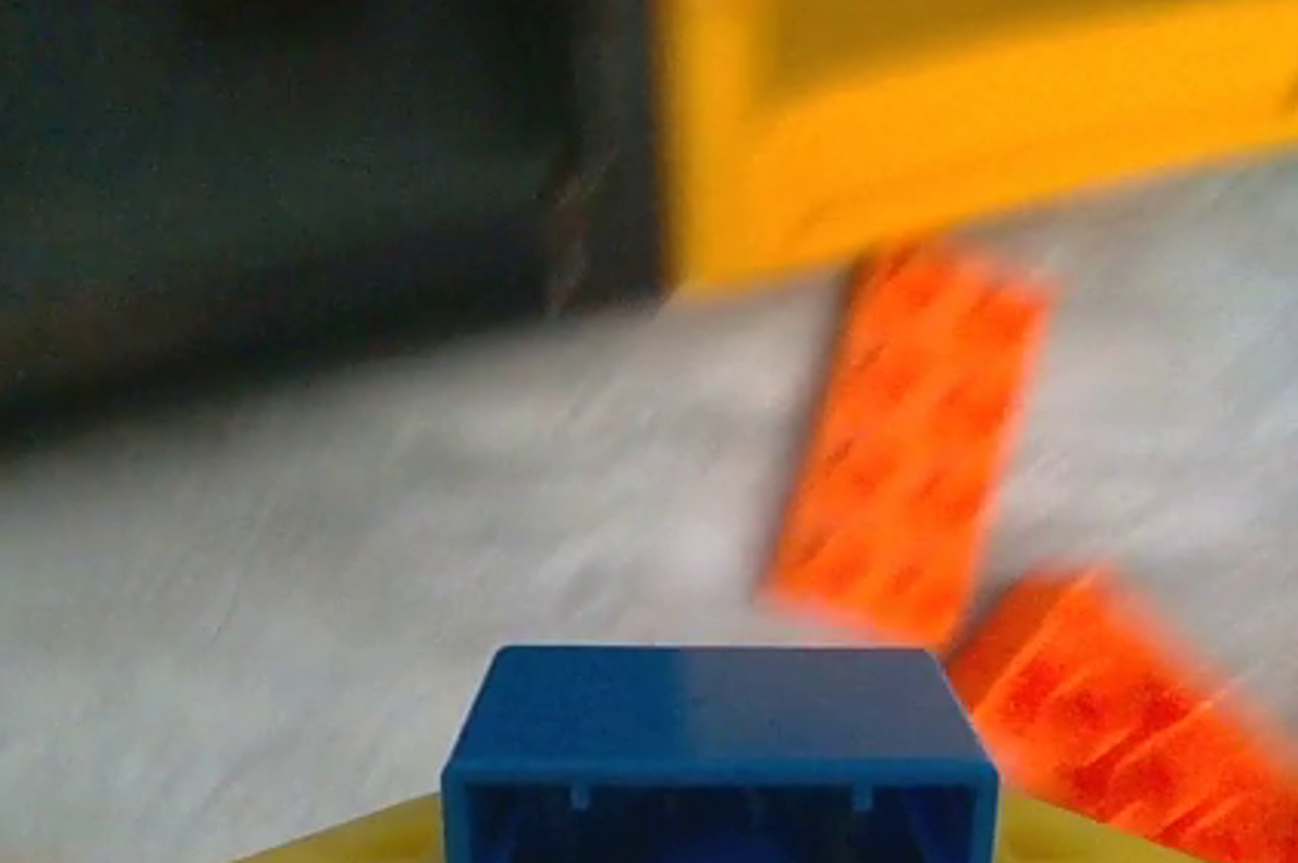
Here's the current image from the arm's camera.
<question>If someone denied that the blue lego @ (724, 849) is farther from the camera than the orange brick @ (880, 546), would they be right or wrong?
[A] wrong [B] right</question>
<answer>[B]</answer>
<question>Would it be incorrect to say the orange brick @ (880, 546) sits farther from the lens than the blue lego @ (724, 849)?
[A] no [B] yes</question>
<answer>[A]</answer>
